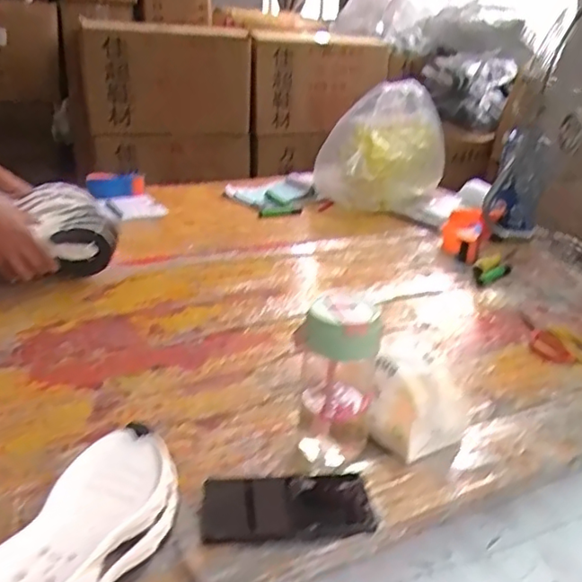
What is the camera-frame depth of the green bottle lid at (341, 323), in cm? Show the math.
Edges: (300, 329), (382, 329)
True size across the view ≈ 8.8 cm
Size in pixels = 382 - 300 = 82 px
Focal length ≈ 580 px
Depth = focal length × true size / size in pixels = 580 × 8.8 / 82 = 62.2 cm
